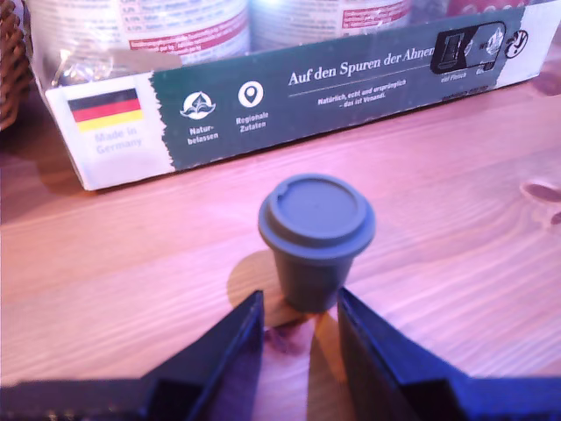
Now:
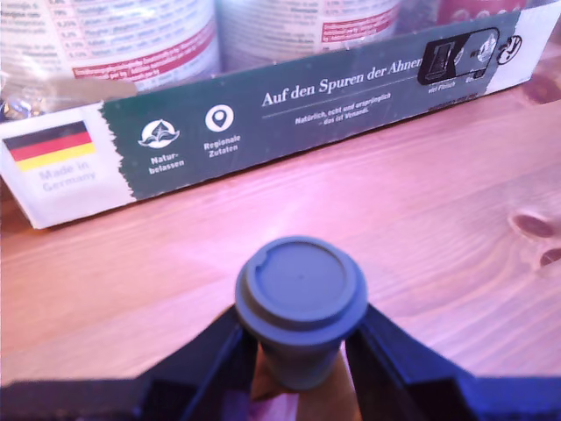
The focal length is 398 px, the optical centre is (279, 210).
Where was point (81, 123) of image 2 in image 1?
[133, 90]
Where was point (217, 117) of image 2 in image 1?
[249, 92]
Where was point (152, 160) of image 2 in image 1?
[191, 131]
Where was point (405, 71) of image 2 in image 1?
[418, 59]
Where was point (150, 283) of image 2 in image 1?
[188, 234]
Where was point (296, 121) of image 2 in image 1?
[319, 102]
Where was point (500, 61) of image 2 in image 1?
[509, 55]
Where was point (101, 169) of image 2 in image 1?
[146, 136]
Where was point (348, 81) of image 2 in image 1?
[366, 65]
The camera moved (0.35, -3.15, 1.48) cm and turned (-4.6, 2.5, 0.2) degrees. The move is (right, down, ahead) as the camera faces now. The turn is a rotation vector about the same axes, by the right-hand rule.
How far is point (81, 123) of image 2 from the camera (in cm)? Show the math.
Same point in image 1: (133, 90)
Lens distortion: small
Corrected for the turn = (133, 90) rotated by (4.6, -2.5, -0.2) degrees = (108, 52)
Shift in y = 52 - 123 = -71 px
Pixels from centre = 52 - 210 = -158 px
Depth = (focal length × move down - pixels from centre × move ahead) / shift = (398 × (-3.15) - (-158) × 1.48) / (-71) = (-1253.7 - (-233.84)) / (-71) = -1019.86 / (-71) = 14.4 cm
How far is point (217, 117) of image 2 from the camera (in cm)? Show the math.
Same point in image 1: (249, 92)
Lens distortion: small
Corrected for the turn = (249, 92) rotated by (4.6, -2.5, -0.2) degrees = (230, 56)
Shift in y = 56 - 117 = -61 px
Pixels from centre = 56 - 210 = -154 px
Depth = (focal length × move down - pixels from centre × move ahead) / shift = (398 × (-3.15) - (-154) × 1.48) / (-61) = (-1253.7 - (-227.92)) / (-61) = -1025.78 / (-61) = 16.8 cm
